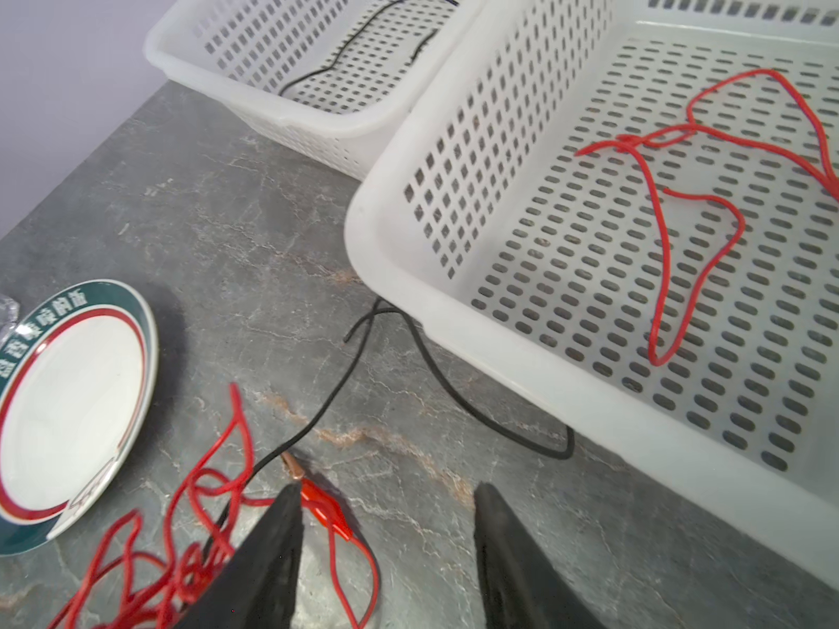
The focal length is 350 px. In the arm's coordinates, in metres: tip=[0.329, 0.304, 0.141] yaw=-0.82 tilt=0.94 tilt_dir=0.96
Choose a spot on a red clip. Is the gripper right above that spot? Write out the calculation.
Red clip: pixel (328, 501)
Where the gripper would land: (442, 491)
Gap right in the image ≈ -0.070 m
Gap up in the image ≈ -0.006 m
Image right, in the arm's axes = (cos(yaw), sin(yaw)) = (cos(-0.82), sin(-0.82)) = (0.682, -0.731)
Image up, in the arm's axes = (-sin(yaw), cos(yaw)) = (0.731, 0.682)
Move = gap right × image right + gap up × image up = -0.070 × (0.682, -0.731) + (-0.006) × (0.731, 0.682) = (-0.052, 0.047) m
New position = tip + move = (0.329, 0.304) + (-0.052, 0.047) = (0.277, 0.351) m
Length of the move = √((-0.052)² + 0.047²) = 0.070 m
Lined up (within 0.02 m)? 0.070 ≥ 0.02, so no
